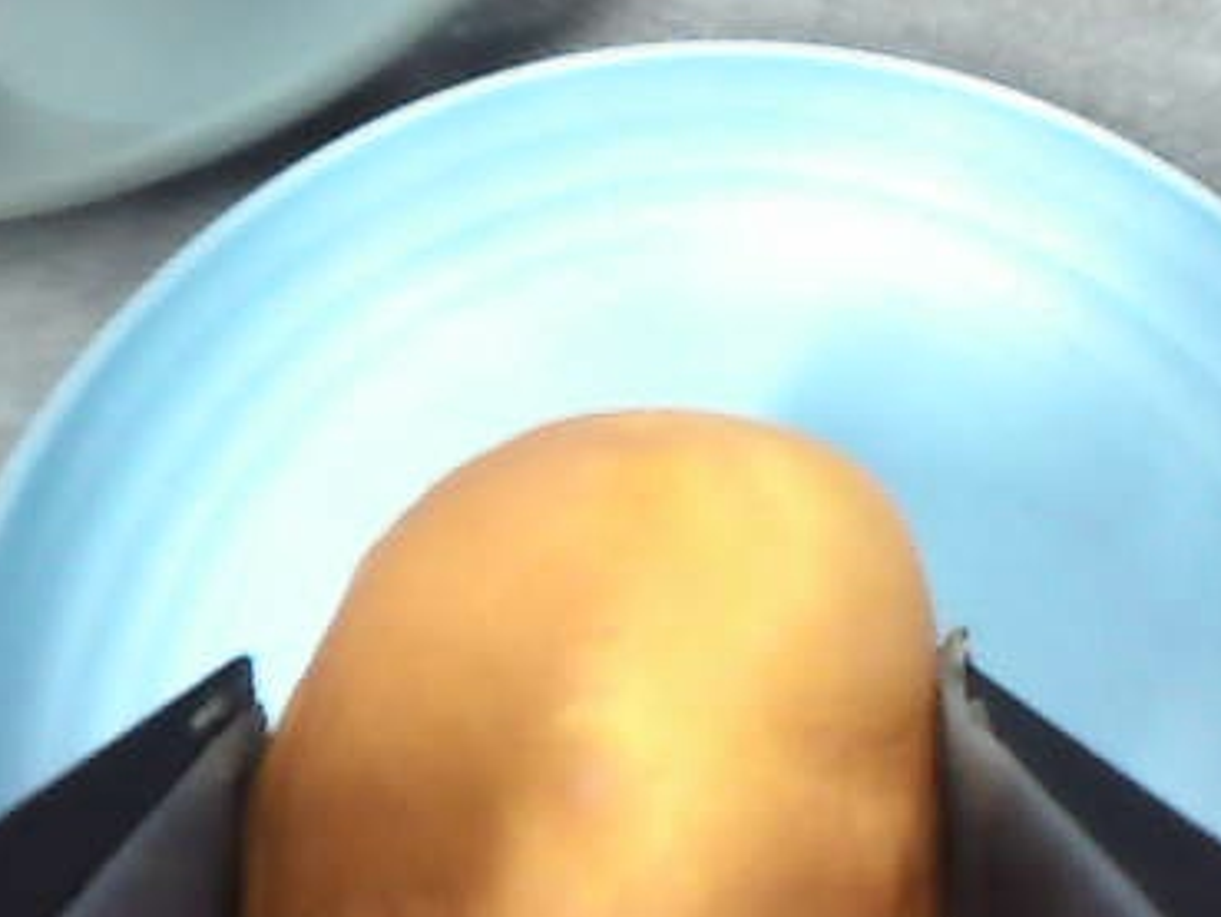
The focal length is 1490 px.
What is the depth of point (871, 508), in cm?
12.4
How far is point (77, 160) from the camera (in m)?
0.20
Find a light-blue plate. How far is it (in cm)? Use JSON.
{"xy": [1202, 521], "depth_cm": 20.3}
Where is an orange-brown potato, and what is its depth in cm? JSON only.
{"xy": [590, 812], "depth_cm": 9.5}
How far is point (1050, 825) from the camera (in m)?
0.10
